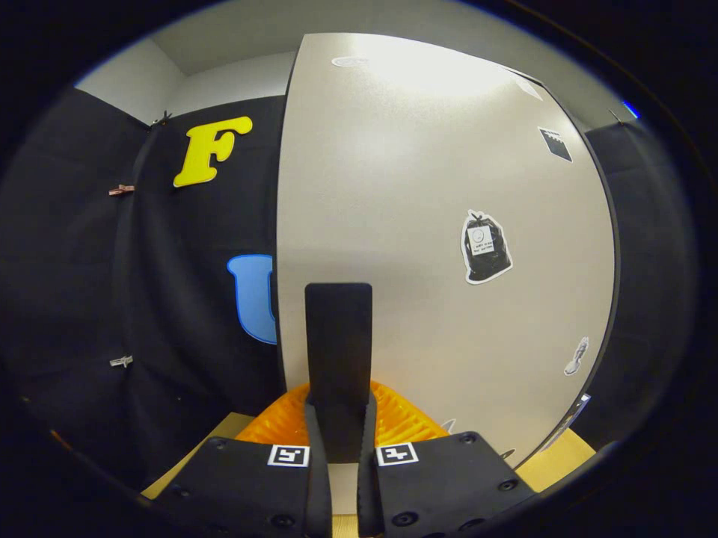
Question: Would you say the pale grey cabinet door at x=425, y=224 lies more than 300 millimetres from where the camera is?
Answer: No

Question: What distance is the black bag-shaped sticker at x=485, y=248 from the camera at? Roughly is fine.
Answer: Roughly 167 millimetres

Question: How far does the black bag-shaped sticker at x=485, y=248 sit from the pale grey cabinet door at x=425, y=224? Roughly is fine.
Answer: Roughly 53 millimetres

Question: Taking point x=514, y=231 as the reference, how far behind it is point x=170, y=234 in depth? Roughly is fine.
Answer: Roughly 398 millimetres

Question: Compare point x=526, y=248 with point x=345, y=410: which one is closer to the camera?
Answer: Point x=345, y=410

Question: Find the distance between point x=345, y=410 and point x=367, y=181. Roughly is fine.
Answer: Roughly 165 millimetres

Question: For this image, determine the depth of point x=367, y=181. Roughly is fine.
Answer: Roughly 160 millimetres

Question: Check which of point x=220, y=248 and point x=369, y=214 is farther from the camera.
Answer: Point x=220, y=248

